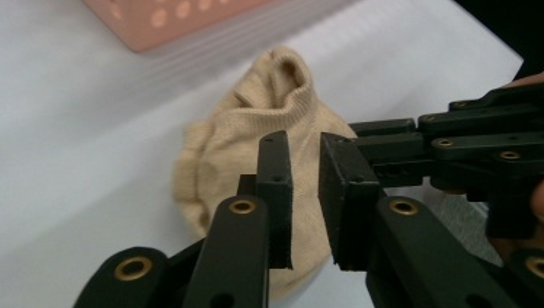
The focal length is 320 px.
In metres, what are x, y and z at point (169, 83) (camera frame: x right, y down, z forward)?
(-0.054, -0.037, 0.166)

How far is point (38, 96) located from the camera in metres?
0.139

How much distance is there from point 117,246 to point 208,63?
0.110 meters

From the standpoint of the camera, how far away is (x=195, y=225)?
120 millimetres

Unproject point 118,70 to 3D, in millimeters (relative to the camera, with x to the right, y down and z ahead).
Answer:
(-78, -43, 160)

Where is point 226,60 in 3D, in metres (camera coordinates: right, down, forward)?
(-0.027, -0.056, 0.188)

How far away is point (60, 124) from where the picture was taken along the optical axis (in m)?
0.136

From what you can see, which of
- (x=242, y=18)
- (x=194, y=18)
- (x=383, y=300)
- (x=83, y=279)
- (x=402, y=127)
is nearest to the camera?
(x=383, y=300)

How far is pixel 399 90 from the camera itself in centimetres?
23.2

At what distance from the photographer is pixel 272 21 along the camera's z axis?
0.222 meters

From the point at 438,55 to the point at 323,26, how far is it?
0.115 metres

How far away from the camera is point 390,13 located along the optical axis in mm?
284

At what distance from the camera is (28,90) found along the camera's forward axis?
0.138m

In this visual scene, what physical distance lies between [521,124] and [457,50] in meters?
0.191

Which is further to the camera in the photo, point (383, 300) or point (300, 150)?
point (300, 150)

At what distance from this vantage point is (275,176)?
3.03 inches

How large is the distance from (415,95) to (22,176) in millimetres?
241

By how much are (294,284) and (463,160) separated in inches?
3.21

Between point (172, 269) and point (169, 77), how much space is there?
128 mm

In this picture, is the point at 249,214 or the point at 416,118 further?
the point at 416,118

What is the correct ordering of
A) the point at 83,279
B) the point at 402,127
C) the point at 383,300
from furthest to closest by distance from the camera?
the point at 402,127 > the point at 83,279 > the point at 383,300

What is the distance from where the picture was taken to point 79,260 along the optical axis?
11.4 cm

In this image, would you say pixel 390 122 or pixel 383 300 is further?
pixel 390 122
